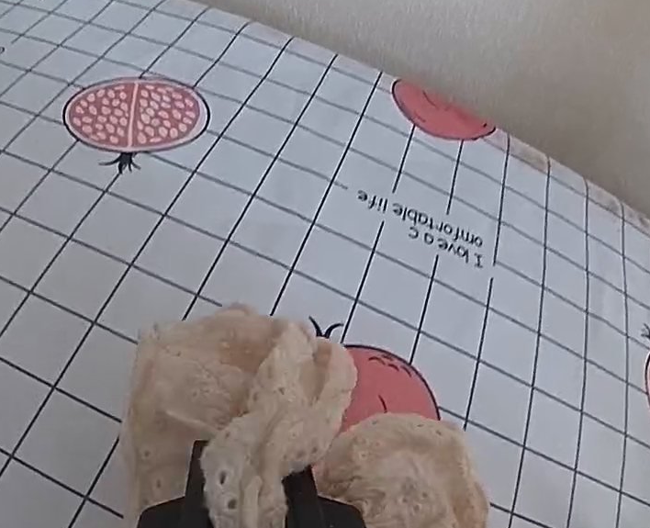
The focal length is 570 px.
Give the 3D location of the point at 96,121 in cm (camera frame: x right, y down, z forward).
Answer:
(-11.0, -7.2, 25.5)

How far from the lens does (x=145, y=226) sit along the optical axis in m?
0.23

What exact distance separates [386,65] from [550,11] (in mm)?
120

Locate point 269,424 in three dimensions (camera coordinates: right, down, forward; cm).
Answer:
(-1.1, 3.1, 10.6)

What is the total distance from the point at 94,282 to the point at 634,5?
13.60 inches

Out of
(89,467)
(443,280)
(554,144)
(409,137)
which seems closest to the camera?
(89,467)

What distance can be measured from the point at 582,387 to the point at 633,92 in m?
0.21

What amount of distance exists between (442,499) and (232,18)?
0.32 metres

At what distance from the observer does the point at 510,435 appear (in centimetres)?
21.4

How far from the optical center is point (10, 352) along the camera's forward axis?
0.18 meters

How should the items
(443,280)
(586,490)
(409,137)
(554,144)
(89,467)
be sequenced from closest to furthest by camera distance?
(89,467)
(586,490)
(443,280)
(409,137)
(554,144)

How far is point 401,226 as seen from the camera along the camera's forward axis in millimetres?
263

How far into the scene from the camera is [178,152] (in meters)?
0.26

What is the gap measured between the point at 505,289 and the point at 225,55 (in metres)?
0.20

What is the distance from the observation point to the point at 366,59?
369mm

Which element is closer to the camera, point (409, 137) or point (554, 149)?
point (409, 137)

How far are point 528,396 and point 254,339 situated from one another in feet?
0.49

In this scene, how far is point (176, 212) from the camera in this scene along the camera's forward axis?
23.5 cm

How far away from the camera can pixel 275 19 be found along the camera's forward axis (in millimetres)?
370

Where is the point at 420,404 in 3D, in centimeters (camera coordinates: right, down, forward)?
(3.8, 5.4, 21.2)

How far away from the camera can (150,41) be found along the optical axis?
304 mm

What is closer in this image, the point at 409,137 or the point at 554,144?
the point at 409,137

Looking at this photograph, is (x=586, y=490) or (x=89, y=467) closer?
(x=89, y=467)
